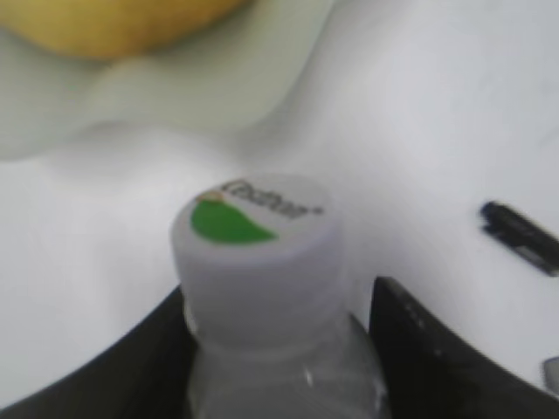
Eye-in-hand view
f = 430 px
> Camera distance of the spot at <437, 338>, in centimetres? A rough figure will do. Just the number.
9
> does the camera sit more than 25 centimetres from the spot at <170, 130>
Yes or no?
No.
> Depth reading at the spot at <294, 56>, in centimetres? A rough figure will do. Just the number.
19
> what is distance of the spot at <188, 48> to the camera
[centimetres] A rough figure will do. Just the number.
18
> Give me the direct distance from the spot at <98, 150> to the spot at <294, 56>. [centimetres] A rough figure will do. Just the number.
9
